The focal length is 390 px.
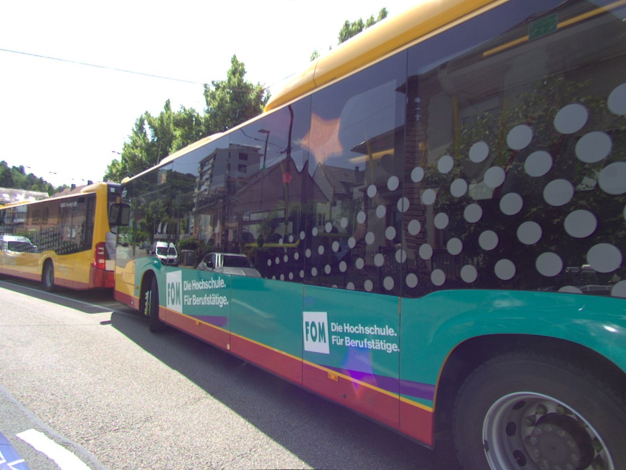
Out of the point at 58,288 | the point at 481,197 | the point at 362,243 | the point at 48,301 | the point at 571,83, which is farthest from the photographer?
the point at 58,288

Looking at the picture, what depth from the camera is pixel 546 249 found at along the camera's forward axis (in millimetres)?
1897

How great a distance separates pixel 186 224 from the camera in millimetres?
6870

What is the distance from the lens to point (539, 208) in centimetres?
193

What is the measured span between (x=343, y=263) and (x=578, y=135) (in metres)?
4.05

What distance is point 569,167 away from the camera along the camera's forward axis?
6.12ft

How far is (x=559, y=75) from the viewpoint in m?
1.81

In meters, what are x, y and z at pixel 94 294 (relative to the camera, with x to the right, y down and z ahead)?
(-5.67, 1.50, 9.86)

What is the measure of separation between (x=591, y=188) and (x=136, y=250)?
22.8 feet

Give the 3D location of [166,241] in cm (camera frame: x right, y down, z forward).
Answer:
(-241, 10, 628)

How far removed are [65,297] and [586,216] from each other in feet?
33.6

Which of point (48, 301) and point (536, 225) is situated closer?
point (536, 225)

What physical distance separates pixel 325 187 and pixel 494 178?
409cm

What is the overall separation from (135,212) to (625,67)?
7309 millimetres

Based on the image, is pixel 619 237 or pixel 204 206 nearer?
pixel 619 237

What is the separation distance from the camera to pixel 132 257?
7.16 meters

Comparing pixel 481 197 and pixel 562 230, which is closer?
pixel 562 230

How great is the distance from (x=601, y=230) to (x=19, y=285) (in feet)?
45.0

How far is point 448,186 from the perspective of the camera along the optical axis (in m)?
2.38

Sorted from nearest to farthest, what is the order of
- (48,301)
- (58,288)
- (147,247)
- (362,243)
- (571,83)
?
(571,83)
(362,243)
(147,247)
(48,301)
(58,288)

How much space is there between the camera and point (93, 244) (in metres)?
9.51

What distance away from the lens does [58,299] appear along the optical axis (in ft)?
28.8

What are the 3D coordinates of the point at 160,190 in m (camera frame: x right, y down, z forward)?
(-2.85, -0.80, 7.16)
